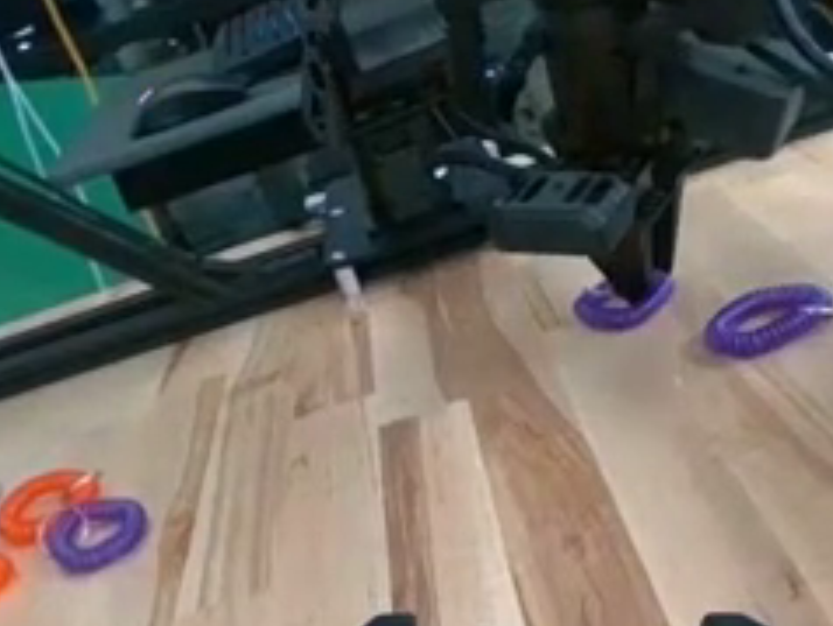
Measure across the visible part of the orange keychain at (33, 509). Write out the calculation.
Actual size ≈ 4.8 cm
Opposite edges: (2, 532), (85, 472)
Size in pixels = √((85 − 2)² + (532 − 472)²) = 102 px
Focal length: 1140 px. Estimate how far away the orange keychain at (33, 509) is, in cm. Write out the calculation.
Depth = focal length × actual size ÷ size in pixels = 1140 × 4.8 ÷ 102 = 53.6 cm
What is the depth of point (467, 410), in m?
0.522
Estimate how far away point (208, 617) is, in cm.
43.9
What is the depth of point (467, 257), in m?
0.706
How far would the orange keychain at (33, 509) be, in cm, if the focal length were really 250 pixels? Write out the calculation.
Depth = focal length × actual size ÷ size in pixels = 250 × 4.8 ÷ 102 = 11.8 cm
